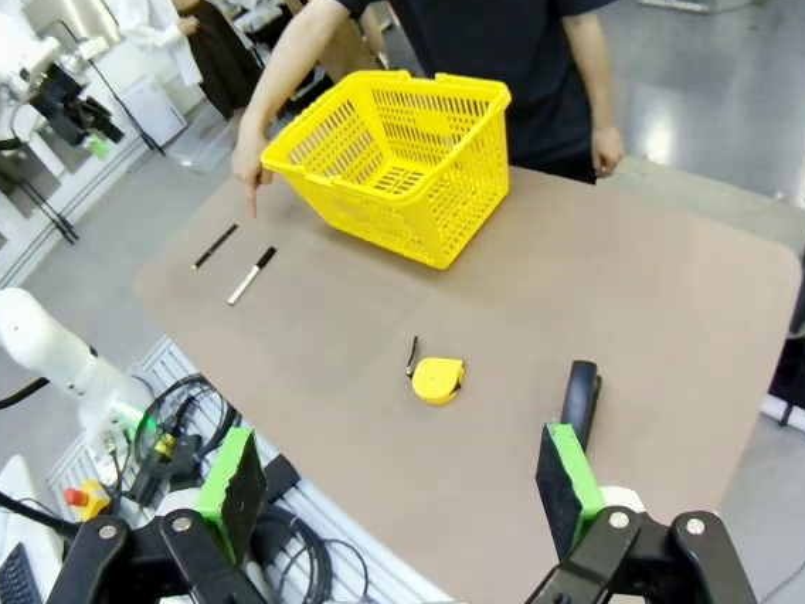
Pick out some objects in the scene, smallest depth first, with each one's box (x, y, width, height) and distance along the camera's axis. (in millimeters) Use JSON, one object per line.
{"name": "yellow tape measure", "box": [412, 357, 53, 49], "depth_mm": 629}
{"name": "yellow plastic basket", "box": [262, 72, 248, 197], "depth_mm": 961}

